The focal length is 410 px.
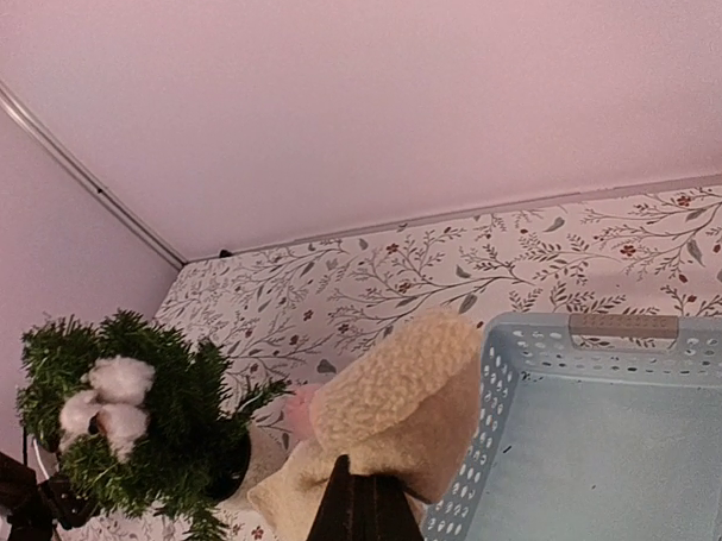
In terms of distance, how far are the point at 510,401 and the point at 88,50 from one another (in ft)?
2.408

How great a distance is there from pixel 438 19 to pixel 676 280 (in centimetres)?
33.1

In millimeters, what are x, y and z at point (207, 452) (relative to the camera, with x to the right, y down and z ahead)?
(-133, 159, 313)

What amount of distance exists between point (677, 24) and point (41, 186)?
109.0cm

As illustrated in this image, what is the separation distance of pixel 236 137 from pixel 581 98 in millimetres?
456

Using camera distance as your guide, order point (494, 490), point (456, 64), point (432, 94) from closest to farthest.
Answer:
point (494, 490) → point (456, 64) → point (432, 94)

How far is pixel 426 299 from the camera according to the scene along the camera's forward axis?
0.456 m

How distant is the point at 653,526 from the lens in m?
0.196

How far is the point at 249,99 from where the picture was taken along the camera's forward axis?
1.594 feet

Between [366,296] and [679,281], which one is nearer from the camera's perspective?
[679,281]

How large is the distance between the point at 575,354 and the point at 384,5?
0.355 meters

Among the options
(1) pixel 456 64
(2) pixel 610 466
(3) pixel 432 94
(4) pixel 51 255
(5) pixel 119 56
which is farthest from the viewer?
(4) pixel 51 255

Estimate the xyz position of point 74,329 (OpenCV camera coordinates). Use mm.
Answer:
(-228, 48, 265)

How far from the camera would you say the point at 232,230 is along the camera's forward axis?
0.771m

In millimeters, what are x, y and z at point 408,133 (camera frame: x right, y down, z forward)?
(56, -162, 460)

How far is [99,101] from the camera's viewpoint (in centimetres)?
56.5

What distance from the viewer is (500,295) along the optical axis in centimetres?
40.4

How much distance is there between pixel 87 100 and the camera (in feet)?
1.868

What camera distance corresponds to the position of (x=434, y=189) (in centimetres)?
51.9

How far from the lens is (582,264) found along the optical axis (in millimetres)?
366

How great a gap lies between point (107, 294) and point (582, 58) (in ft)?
3.209
